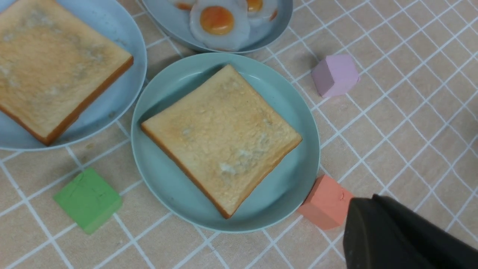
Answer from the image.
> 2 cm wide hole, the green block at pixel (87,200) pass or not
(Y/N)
N
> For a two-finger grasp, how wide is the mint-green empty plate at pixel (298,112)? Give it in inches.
7.3 in
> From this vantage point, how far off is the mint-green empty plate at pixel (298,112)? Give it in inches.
14.4 in
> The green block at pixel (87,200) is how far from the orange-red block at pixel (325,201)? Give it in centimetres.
20.0 cm
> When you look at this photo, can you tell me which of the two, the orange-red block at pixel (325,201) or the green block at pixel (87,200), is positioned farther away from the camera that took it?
the orange-red block
